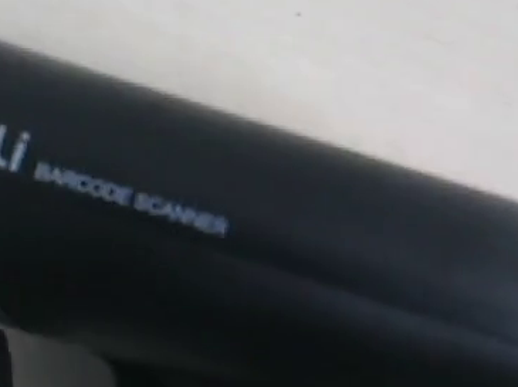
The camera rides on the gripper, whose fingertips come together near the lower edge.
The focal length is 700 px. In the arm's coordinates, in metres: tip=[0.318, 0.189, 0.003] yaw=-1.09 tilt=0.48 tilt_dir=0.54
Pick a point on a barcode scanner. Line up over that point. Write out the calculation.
Barcode scanner: at (298, 301)
Going straight down, the gripper lands at: (241, 373)
Gap right in the picture ≈ 0.007 m
Gap up in the picture ≈ 0.013 m
Picture right, in the arm's axes = (cos(yaw), sin(yaw)) = (cos(-1.09), sin(-1.09)) = (0.462, -0.887)
Picture up, in the arm's axes = (-sin(yaw), cos(yaw)) = (0.887, 0.462)
Move = gap right × picture right + gap up × picture up = 0.007 × (0.462, -0.887) + 0.013 × (0.887, 0.462) = (0.015, 0.000) m
New position = tip + move = (0.318, 0.189) + (0.015, 0.000) = (0.333, 0.189) m
Distance to move = √(0.015² + 0.000²) = 0.015 m
Already lined up (within 0.02 m)? 0.015 < 0.02, so yes
